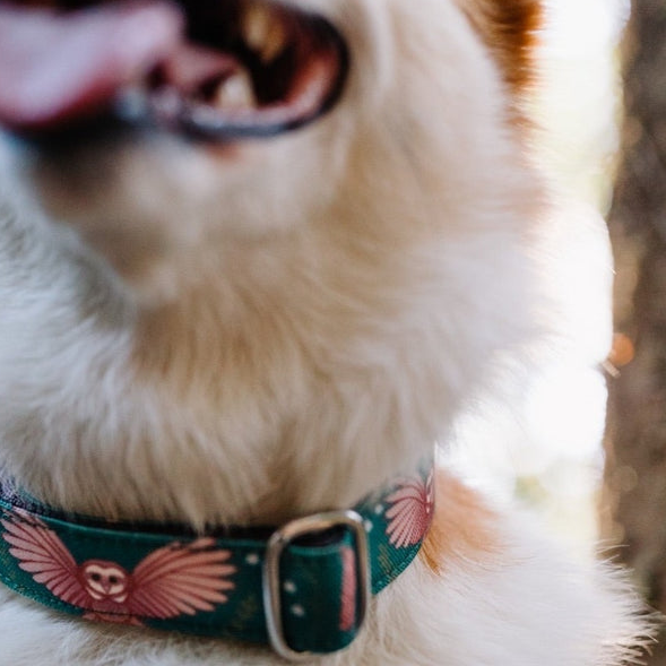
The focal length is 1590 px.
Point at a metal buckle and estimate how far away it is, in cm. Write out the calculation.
Pixel: (276, 571)
Endpoints: (268, 640), (346, 511)
Size in the image = sqrt((346 - 268)^2 + (640 - 511)^2) = 151 px
Real size ≈ 3.6 cm
Depth = focal length * real size / size in the image = 1590 * 3.6 / 151 = 37.9 cm
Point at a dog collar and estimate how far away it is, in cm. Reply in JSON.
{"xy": [198, 569], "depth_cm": 38.4}
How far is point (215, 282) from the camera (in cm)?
37.5
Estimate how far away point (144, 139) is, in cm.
34.1
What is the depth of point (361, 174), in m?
0.381
